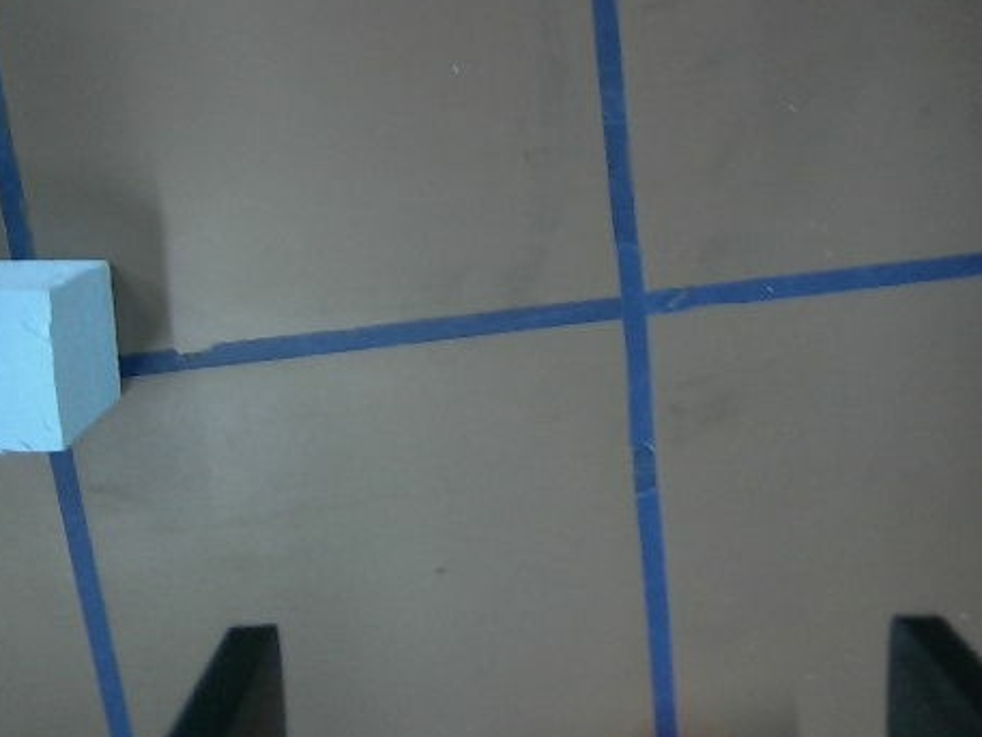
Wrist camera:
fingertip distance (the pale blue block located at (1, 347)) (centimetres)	27
